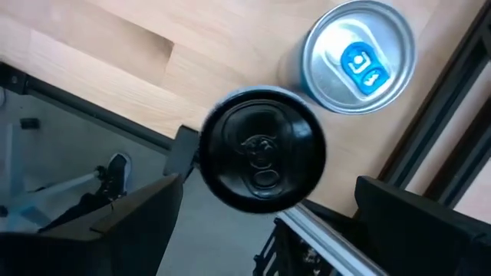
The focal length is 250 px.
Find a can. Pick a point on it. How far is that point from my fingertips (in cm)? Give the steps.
Where the fingertips would meet: at (270, 181), depth: about 10.9 cm
Can: at (348, 64), depth: about 11.5 cm
Forward = object depth - fingertip depth = 11.5 - 10.9 = 0.6 cm
Right of the fingertips: about 3.7 cm
Down from the fingertips: about -5.3 cm
Straight-line distance = sqrt(forward^2 + right^2 + down^2) = sqrt(0.6^2 + 3.7^2 + (-5.3)^2) = 6.5 cm
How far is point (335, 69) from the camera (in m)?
0.116
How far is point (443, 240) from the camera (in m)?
0.064
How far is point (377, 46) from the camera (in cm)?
11.4
